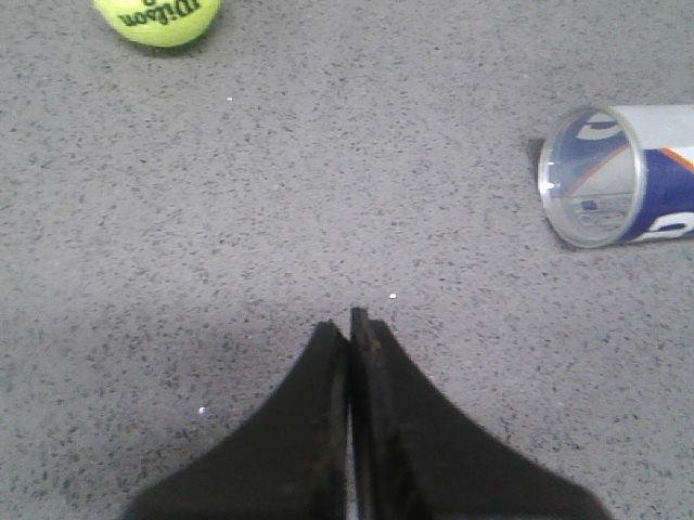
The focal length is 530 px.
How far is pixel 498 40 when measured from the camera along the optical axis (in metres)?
0.364

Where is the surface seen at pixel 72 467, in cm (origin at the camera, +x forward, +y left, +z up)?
(21.6, 11.1, -9.4)

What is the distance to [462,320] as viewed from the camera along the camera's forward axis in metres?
0.276

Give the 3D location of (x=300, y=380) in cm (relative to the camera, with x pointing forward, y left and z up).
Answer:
(9.2, 0.8, -2.5)

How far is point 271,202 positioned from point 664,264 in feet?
0.757

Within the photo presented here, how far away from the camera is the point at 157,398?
233mm

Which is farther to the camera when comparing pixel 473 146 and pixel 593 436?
pixel 473 146

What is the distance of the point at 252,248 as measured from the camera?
0.269 m

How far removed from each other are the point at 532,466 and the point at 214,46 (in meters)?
0.303

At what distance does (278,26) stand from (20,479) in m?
0.270

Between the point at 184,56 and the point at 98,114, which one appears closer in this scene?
the point at 98,114

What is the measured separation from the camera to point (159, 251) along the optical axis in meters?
0.259

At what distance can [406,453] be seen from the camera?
0.068 meters

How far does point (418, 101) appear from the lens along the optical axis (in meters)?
0.329

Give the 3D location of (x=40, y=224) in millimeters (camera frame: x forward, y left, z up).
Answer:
(253, 145, 5)

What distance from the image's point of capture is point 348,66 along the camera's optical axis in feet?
1.081

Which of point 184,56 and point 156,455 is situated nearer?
point 156,455

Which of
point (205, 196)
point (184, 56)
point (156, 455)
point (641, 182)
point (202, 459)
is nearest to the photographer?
point (202, 459)

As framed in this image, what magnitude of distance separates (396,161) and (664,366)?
0.597 ft

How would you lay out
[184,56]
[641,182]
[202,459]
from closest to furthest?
[202,459], [641,182], [184,56]

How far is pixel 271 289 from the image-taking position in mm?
262

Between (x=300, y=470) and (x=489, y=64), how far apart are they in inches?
13.32
